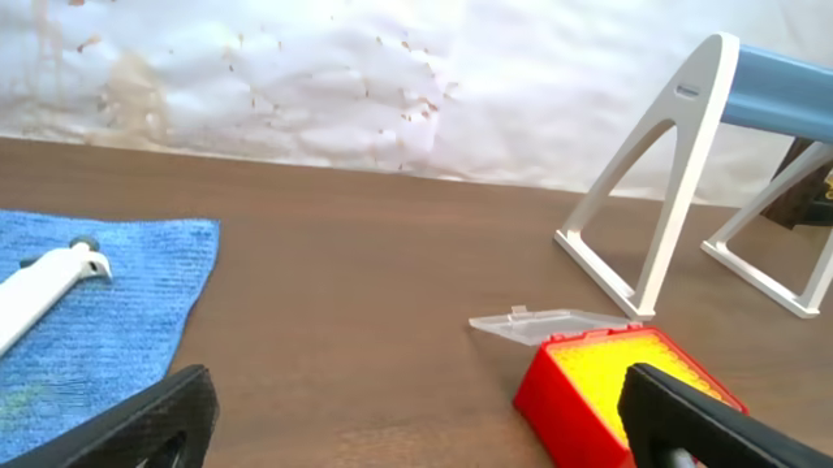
the blue cloth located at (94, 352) side relative to gripper (left/right): left
forward reach from the jaw tips to the blue cloth (centimeters): 12.4
